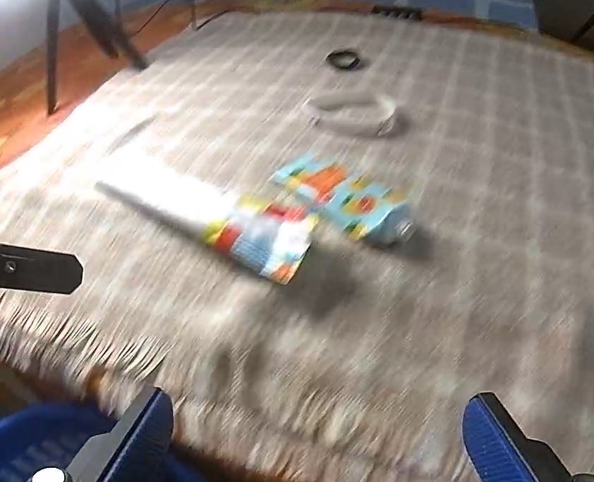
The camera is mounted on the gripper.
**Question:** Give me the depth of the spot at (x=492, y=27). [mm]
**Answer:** approx. 529 millimetres

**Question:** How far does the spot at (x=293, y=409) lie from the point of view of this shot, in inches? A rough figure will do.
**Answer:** approx. 7 inches

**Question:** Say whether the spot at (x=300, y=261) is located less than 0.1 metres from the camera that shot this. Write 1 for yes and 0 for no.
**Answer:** 0

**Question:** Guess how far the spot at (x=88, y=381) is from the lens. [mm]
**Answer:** approx. 208 millimetres

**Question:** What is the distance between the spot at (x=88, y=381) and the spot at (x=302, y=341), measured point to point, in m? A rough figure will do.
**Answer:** approx. 0.12 metres

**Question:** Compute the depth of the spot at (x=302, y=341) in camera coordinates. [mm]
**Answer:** approx. 213 millimetres

